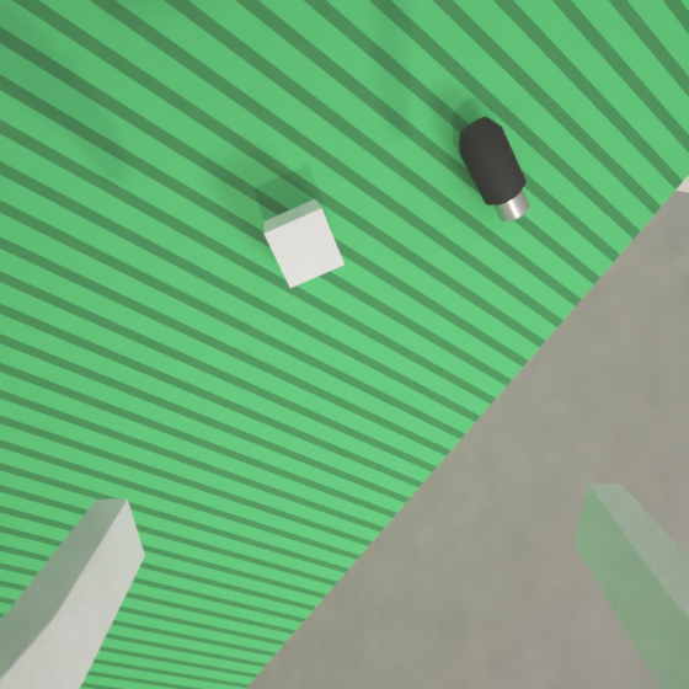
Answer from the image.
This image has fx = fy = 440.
<question>Need depth of the point at (614, 167) from the camera. I need it in centimeters.</question>
<answer>about 22.6 centimetres</answer>
<question>From the camera, how far is the point at (630, 154) (centimeters)?</question>
<answer>about 22.5 centimetres</answer>
<question>Which is further into the scene, the point at (672, 51) or the point at (410, 645)?</question>
<answer>the point at (410, 645)</answer>
<question>What is the distance between the camera and the block near (303, 242) (centimeters)?</question>
<answer>about 19.1 centimetres</answer>
<question>Farther one, the point at (313, 674) or the plug near (493, 167)?</question>
<answer>the point at (313, 674)</answer>
